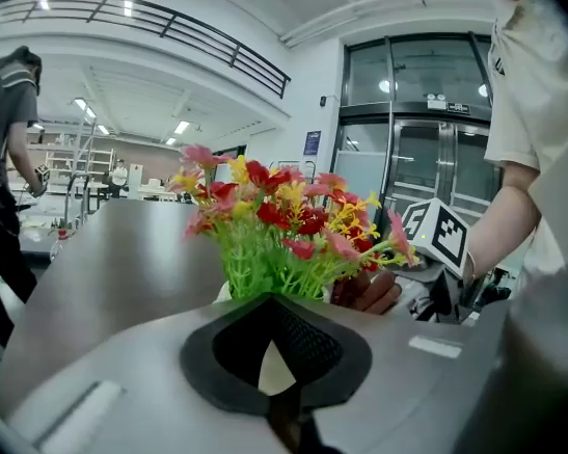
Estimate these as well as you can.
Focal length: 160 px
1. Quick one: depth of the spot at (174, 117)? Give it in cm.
The depth is 281.6 centimeters.
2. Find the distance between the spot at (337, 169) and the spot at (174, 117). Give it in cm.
Straight line: 399.1 centimeters.
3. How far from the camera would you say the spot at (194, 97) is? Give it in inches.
Around 88.3 inches.
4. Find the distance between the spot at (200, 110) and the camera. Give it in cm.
It's about 282.1 centimeters away.
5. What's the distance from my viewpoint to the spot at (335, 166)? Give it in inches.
It's about 105.6 inches away.
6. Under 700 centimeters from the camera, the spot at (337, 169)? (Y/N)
Y.
